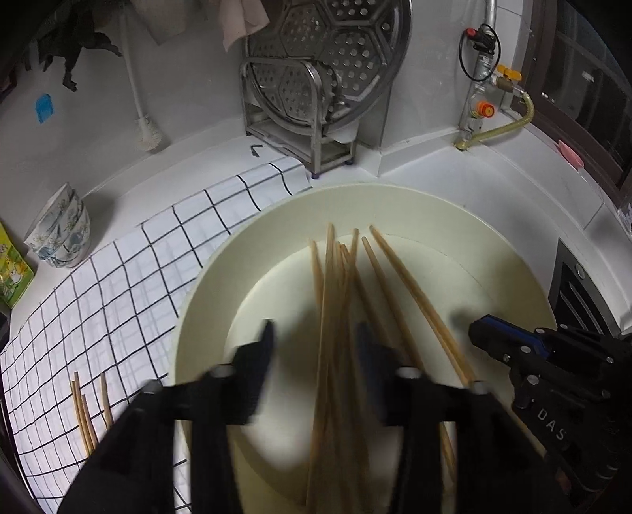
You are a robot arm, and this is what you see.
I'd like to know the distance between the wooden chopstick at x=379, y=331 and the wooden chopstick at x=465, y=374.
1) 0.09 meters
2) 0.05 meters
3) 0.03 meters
1
